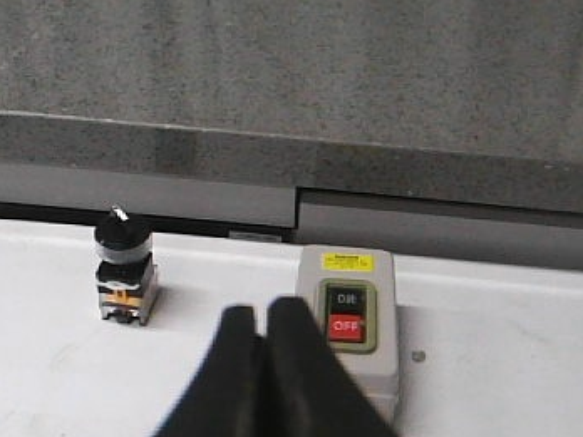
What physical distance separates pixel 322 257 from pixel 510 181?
5.04 inches

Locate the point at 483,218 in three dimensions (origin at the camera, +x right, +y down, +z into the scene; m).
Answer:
(0.127, 0.000, 0.551)

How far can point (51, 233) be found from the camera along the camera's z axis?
1.932 ft

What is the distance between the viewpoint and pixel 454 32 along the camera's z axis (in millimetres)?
644

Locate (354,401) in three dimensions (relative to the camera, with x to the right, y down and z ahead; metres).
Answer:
(0.007, 0.019, 0.089)

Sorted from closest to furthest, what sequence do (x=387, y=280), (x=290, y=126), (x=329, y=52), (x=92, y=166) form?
(x=387, y=280) → (x=290, y=126) → (x=92, y=166) → (x=329, y=52)

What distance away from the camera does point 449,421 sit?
18.44 inches

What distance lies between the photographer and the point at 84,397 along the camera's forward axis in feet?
1.561

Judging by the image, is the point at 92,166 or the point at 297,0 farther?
the point at 297,0

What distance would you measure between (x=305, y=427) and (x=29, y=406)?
423mm

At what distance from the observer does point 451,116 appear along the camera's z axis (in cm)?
54.4

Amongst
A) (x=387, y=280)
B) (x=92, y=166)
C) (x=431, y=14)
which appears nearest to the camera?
(x=387, y=280)

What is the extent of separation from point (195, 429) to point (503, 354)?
1.476 feet

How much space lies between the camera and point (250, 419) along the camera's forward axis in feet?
0.281

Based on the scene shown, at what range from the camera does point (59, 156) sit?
55.1cm

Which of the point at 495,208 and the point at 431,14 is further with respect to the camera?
the point at 431,14

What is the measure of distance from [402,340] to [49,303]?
22.6 centimetres

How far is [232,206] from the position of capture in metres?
0.575

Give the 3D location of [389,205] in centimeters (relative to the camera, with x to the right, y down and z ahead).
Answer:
(6.6, -0.9, 55.6)

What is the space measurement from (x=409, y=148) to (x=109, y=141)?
0.196 metres

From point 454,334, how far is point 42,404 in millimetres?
247

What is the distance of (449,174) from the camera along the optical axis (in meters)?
0.520
